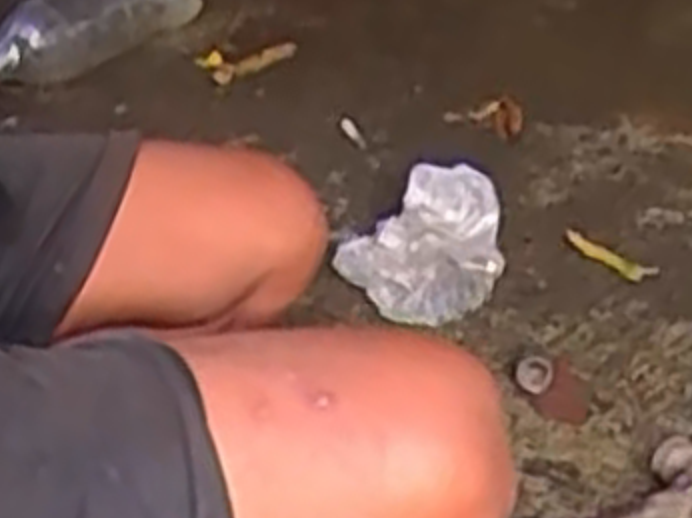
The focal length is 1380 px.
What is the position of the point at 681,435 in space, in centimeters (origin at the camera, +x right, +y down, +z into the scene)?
(23.3, 12.3, 95.3)

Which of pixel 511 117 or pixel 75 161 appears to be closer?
pixel 75 161

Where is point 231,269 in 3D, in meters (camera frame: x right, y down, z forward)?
(-0.072, 0.006, 0.867)

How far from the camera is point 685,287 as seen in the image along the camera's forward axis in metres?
1.130

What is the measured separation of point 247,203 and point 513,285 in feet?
1.071

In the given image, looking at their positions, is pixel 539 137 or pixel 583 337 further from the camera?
pixel 539 137

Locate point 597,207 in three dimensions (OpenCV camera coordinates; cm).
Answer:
(22.5, -4.6, 123.7)

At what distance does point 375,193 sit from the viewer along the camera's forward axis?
1.290 m

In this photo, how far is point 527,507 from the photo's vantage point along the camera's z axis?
35.75 inches

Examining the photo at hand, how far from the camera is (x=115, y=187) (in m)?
0.842

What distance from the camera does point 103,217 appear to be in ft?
2.731

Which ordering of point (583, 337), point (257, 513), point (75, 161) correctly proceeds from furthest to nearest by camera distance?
point (583, 337), point (75, 161), point (257, 513)

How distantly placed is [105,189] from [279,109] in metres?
0.625

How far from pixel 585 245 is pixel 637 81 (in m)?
0.461

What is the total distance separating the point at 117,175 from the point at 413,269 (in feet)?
1.146

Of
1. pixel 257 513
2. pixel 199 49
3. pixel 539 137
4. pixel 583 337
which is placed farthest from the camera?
pixel 199 49

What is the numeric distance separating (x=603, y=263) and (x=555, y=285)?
47 millimetres

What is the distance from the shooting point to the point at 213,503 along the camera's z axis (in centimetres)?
51.5

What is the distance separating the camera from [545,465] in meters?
0.932

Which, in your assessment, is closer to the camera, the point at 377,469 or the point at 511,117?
the point at 377,469

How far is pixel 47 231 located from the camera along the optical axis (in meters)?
0.802

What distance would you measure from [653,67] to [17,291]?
987mm

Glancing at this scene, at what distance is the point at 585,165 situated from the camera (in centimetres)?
130.0
